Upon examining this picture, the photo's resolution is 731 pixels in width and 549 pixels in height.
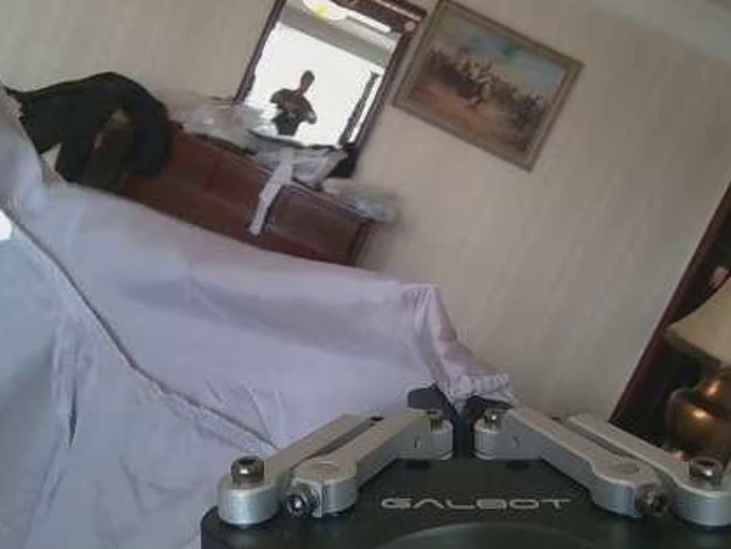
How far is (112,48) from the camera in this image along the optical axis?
3666 mm

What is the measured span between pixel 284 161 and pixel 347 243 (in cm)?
47.1

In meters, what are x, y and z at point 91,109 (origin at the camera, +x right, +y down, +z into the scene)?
(-1.131, -0.689, 2.897)

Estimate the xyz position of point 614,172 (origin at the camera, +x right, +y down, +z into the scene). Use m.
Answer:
(1.306, -0.536, 3.476)

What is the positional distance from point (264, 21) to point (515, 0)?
1299mm

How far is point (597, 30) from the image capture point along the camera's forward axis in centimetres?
337.2

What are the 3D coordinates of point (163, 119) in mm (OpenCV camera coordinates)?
(-913, -706, 3156)

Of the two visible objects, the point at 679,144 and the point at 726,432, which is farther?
the point at 679,144

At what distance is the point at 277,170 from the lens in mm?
3126

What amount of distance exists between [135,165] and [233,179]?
43.7 centimetres

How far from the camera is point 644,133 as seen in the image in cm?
342.6

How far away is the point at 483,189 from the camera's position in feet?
11.707

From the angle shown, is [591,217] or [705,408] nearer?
[705,408]

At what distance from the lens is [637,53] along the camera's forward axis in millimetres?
3367

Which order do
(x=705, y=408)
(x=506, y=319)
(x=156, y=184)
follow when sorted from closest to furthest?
(x=705, y=408) < (x=156, y=184) < (x=506, y=319)

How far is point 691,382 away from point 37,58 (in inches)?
151.35

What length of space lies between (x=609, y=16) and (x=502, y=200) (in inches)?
42.71

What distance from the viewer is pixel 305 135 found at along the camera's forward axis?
356.5cm

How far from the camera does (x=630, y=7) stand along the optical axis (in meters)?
3.333

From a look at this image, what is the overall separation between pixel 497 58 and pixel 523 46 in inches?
5.81

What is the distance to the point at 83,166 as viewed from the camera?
292.1cm

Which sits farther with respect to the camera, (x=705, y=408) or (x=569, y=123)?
(x=569, y=123)

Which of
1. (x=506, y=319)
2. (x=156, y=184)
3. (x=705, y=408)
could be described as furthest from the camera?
(x=506, y=319)
